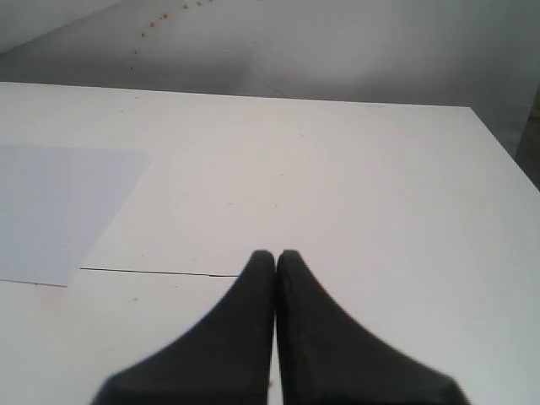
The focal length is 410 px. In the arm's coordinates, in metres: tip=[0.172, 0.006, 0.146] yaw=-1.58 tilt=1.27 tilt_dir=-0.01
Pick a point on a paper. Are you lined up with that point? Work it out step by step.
Paper: pixel (59, 207)
Going straight down, the gripper lands: below the image
Error right in the image ≈ -0.202 m
Error up in the image ≈ 0.244 m
Image right, in the arm's axes = (cos(yaw), sin(yaw)) = (cos(-1.58), sin(-1.58)) = (-0.009, -1.000)
Image up, in the arm's axes = (-sin(yaw), cos(yaw)) = (1.000, -0.009)
Move = error right × image right + error up × image up = -0.202 × (-0.009, -1.000) + 0.244 × (1.000, -0.009) = (0.246, 0.200) m
Goal = tip + move = (0.172, 0.006) + (0.246, 0.200) = (0.418, 0.206) m
Length of the move = √(0.246² + 0.200²) = 0.317 m
Lined up (within 0.02 m)? 0.317 ≥ 0.02, so no
